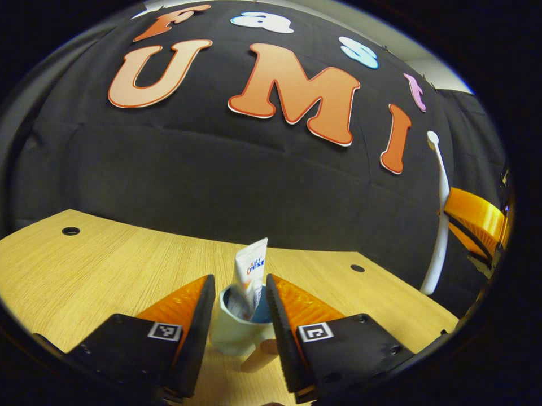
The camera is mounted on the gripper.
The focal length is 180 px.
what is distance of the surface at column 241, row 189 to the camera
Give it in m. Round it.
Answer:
0.47 metres.
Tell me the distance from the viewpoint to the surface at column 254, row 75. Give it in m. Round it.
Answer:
0.37 metres.
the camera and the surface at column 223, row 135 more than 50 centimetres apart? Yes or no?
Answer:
No.
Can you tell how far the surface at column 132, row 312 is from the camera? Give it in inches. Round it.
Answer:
6 inches.
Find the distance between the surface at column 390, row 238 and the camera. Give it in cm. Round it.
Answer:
68 centimetres.
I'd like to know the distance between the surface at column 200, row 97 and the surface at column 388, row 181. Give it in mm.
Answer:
684 millimetres.
